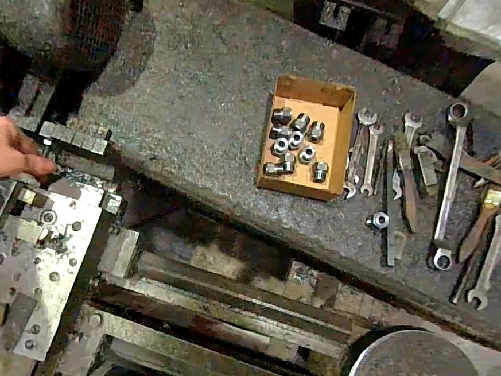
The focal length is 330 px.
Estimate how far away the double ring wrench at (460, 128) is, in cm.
48.4
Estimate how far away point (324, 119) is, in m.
0.450
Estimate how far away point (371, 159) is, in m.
0.494
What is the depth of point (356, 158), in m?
0.488
